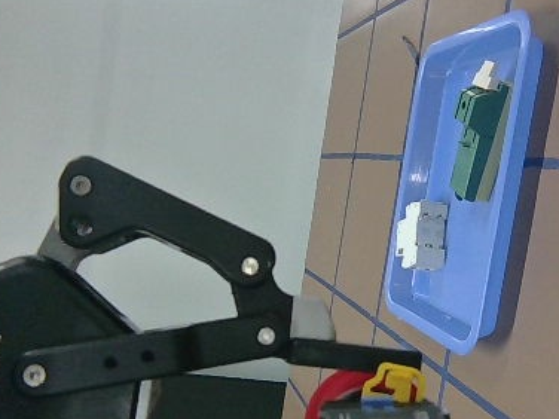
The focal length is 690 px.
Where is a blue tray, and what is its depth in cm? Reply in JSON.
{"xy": [451, 303], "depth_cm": 76.7}
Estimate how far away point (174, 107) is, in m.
1.97
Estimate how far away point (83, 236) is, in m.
0.18
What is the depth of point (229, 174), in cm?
204.1
